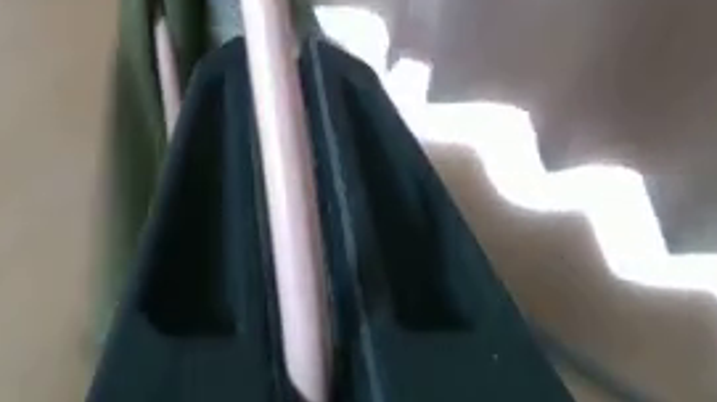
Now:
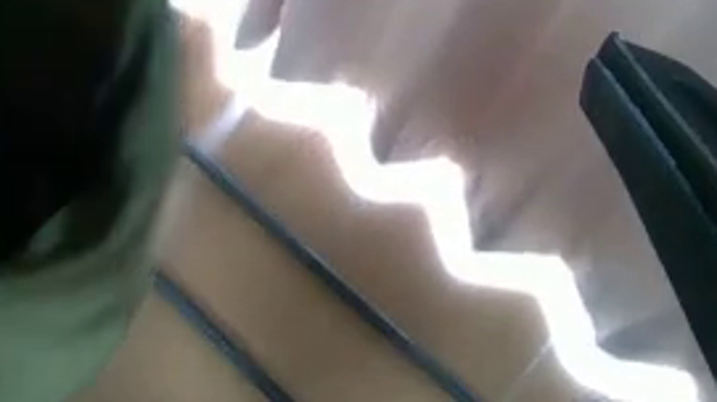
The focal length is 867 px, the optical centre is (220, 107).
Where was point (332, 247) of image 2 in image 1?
[502, 265]
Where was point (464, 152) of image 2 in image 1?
[636, 156]
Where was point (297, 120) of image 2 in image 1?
[450, 138]
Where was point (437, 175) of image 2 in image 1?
[607, 181]
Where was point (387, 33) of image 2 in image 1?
[532, 43]
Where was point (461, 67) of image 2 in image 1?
[615, 70]
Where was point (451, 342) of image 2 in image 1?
[642, 354]
